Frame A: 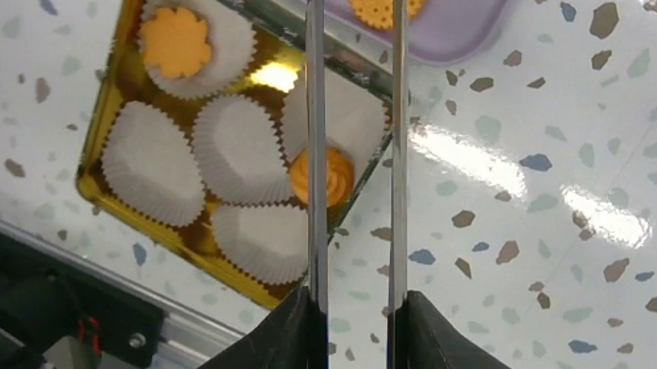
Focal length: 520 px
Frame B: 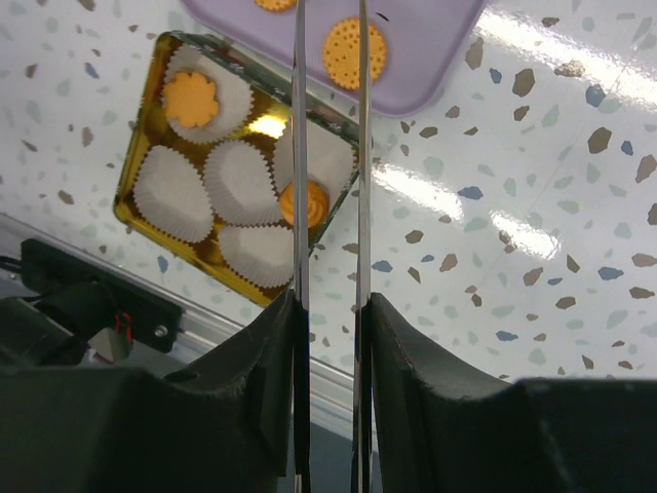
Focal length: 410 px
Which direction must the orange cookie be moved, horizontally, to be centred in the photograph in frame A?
Right.
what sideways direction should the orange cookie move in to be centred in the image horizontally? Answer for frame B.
Right.
